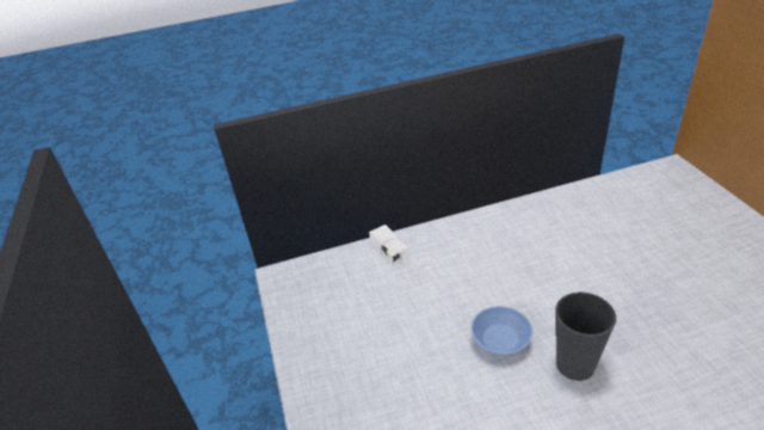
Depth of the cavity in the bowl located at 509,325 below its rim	2 centimetres
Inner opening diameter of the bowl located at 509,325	8 centimetres
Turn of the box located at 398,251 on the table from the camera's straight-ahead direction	26°
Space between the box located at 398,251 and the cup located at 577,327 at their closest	28 centimetres
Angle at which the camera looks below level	39°
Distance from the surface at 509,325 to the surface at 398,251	21 centimetres
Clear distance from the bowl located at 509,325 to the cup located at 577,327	3 centimetres
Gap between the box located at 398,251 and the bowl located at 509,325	17 centimetres
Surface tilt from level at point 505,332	1°
